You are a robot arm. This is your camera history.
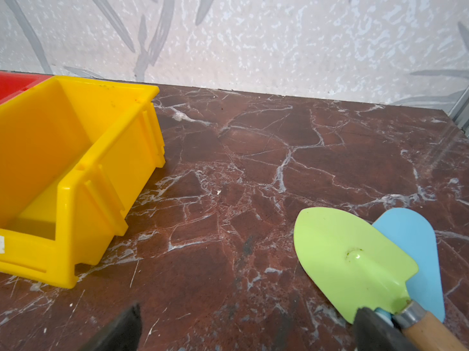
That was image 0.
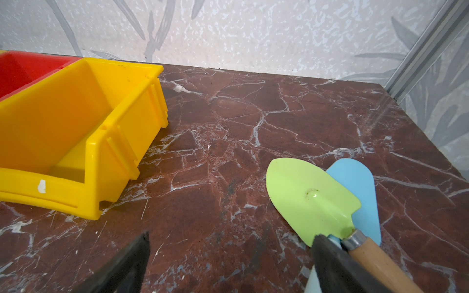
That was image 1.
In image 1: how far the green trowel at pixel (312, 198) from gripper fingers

11.9 centimetres from the fingertips.

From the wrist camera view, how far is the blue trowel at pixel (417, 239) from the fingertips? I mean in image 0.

17.3 centimetres from the fingertips.

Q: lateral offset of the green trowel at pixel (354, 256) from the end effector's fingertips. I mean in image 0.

That's 9.0 centimetres to the right.

